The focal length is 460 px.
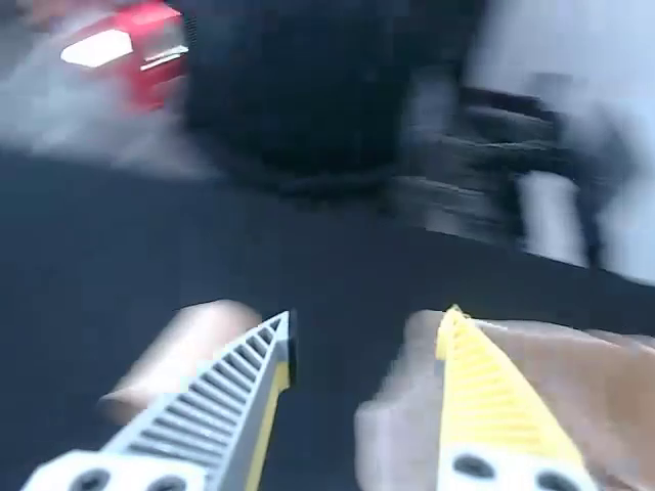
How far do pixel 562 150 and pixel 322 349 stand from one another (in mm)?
1369

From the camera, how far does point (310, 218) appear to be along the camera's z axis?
0.456 metres

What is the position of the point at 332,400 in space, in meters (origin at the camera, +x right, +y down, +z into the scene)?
(0.012, 0.125, 0.362)

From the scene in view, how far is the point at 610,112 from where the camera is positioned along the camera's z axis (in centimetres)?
137.9

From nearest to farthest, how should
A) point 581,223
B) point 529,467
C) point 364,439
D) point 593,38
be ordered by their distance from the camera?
point 529,467 → point 364,439 → point 581,223 → point 593,38

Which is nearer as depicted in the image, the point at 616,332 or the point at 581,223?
the point at 616,332

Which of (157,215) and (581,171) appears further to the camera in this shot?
(581,171)

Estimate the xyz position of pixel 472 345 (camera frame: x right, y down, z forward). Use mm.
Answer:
(37, 25, 111)

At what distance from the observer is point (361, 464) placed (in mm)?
340

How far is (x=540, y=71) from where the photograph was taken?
1.603 metres

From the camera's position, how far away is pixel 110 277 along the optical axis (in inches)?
15.45

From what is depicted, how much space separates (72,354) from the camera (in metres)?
0.355

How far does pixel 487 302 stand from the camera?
16.94 inches

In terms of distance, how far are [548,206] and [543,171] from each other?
20.8cm

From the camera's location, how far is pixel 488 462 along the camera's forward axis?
75 mm

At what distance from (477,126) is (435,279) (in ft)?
4.575

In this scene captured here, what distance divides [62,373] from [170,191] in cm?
18.4

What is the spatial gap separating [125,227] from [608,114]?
1.458 m

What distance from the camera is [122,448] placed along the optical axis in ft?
0.262

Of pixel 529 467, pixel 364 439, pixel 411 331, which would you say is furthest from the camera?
pixel 411 331

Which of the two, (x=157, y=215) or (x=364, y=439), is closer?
(x=364, y=439)

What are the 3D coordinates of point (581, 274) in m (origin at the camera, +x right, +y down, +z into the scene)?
(0.261, 0.035, 0.460)

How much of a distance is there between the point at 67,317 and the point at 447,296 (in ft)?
1.059
